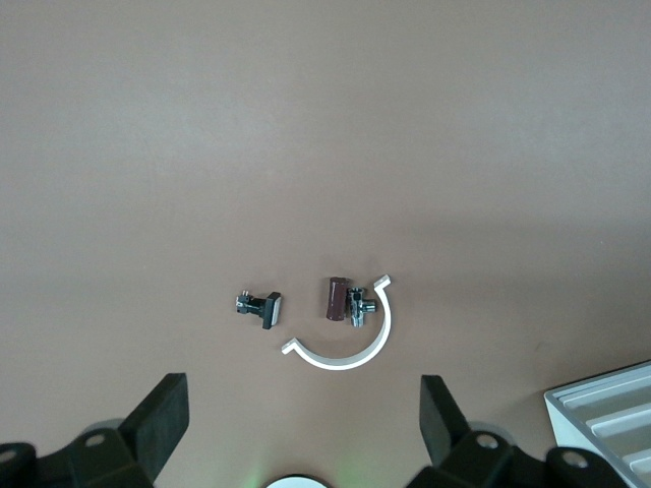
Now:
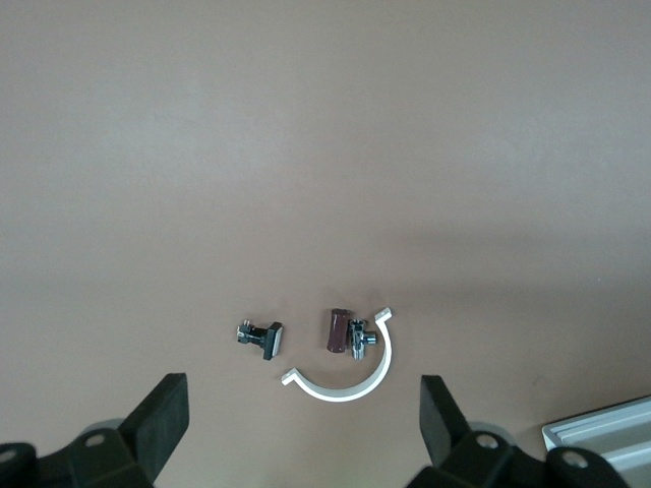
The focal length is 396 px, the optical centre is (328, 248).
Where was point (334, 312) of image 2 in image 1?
[332, 280]
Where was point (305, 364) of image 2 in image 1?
[305, 333]
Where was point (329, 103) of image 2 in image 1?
[322, 66]
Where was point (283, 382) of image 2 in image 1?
[283, 352]
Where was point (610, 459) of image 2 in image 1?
[612, 421]
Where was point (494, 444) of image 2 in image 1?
on the gripper
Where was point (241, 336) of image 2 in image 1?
[240, 306]
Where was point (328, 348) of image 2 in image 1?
[327, 316]
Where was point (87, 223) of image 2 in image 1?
[84, 195]
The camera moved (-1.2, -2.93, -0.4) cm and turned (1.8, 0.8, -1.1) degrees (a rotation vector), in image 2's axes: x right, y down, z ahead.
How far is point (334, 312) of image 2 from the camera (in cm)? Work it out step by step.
In image 1: (332, 280)
Lens distortion: small
With the camera's turn undone = (332, 280) rotated by (-1.8, -0.8, 1.1) degrees = (326, 293)
Parallax in y = 293 - 312 = -19 px
Pixels from centre = 293 - 248 = 45 px
Depth = (focal length * move down - pixels from centre * move ahead) / parallax = (396 * (-2.93) - 45 * (-0.4)) / (-19) = (-1160.28 - (-18)) / (-19) = -1142.28 / (-19) = 60.1 cm
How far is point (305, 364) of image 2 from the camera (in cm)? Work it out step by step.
In image 1: (305, 333)
Lens distortion: small
With the camera's turn undone = (305, 333) rotated by (-1.8, -0.8, 1.1) degrees = (297, 346)
Parallax in y = 346 - 364 = -18 px
Pixels from centre = 346 - 248 = 98 px
Depth = (focal length * move down - pixels from centre * move ahead) / parallax = (396 * (-2.93) - 98 * (-0.4)) / (-18) = (-1160.28 - (-39.2)) / (-18) = -1121.08 / (-18) = 62.3 cm
